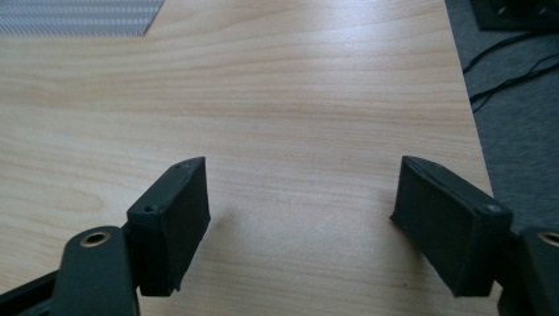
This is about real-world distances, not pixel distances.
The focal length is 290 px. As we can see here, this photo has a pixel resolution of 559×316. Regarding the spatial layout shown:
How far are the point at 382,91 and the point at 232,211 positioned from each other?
8.8 centimetres

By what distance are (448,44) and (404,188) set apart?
0.10 metres

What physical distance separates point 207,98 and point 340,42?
0.08 m

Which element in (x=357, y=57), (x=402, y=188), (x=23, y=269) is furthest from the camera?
(x=357, y=57)

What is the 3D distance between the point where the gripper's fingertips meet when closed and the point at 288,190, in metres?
0.008

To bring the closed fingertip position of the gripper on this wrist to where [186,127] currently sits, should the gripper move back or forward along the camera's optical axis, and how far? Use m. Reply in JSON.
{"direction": "forward", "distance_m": 0.022}

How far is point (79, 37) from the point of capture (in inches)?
7.01

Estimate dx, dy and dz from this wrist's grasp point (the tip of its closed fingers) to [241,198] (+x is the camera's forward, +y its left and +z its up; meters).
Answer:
(0.002, 0.024, -0.010)

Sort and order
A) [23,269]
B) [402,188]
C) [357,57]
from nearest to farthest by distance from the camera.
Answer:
[402,188] < [23,269] < [357,57]

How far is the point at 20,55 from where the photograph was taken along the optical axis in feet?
0.57

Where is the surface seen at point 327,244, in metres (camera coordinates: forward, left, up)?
(0.103, -0.017, -0.031)

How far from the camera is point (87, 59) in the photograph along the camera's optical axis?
166 millimetres

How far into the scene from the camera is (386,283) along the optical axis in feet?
0.31

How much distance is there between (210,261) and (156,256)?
0.138ft

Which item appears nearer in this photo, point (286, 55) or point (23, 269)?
point (23, 269)

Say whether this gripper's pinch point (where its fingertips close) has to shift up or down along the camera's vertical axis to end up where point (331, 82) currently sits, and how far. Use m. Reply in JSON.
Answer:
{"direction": "up", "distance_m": 0.044}

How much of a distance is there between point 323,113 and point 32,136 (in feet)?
0.47

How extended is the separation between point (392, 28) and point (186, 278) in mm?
158

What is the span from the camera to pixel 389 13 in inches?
6.40

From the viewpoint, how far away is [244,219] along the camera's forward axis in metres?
0.11

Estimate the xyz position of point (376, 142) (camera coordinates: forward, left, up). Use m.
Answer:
(0.121, -0.041, 0.006)

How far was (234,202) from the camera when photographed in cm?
11.4

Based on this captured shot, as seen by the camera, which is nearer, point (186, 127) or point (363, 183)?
point (363, 183)

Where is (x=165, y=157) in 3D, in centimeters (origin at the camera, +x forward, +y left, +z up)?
(12.7, 5.1, 0.0)

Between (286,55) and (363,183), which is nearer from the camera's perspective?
(363,183)

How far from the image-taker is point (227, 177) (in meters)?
0.12

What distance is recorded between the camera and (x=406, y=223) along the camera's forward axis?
0.09 metres
